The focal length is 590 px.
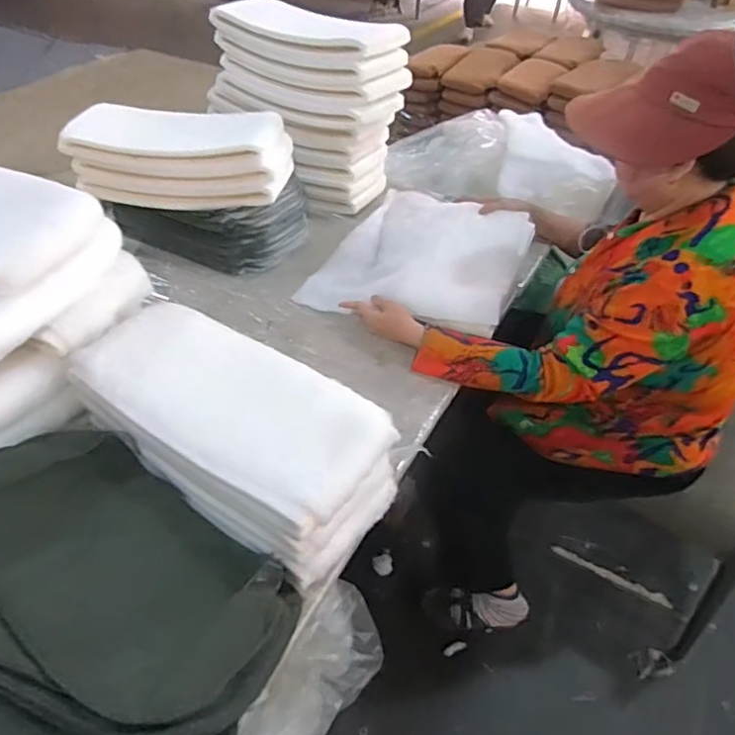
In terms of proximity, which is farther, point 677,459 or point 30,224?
point 677,459

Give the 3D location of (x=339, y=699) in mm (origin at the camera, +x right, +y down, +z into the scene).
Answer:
(-61, 705, 1308)

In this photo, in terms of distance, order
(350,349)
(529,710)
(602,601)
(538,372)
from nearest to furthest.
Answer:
(538,372), (350,349), (529,710), (602,601)

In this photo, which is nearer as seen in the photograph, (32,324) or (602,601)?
(32,324)

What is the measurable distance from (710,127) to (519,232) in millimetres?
458

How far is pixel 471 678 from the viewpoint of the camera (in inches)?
56.93

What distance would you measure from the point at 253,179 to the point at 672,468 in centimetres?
99.5

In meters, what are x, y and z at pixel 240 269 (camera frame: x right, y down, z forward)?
(-0.280, -0.218, 1.285)

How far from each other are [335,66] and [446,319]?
0.615 metres

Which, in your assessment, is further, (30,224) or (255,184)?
(255,184)

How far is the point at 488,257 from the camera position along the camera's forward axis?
4.046ft

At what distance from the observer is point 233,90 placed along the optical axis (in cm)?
142.0

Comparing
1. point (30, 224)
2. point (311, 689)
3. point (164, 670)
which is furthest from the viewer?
point (311, 689)

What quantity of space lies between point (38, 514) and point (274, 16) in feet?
3.992

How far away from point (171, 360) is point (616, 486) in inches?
40.85

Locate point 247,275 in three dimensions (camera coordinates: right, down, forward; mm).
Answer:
(-265, -205, 1290)

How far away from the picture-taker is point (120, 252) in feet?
3.065

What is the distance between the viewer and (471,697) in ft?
4.649

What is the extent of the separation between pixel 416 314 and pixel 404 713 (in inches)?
36.01

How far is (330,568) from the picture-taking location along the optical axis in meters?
0.794

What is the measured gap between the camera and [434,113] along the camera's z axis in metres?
2.547

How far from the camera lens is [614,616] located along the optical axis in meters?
1.559

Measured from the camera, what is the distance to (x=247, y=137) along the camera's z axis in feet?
3.943
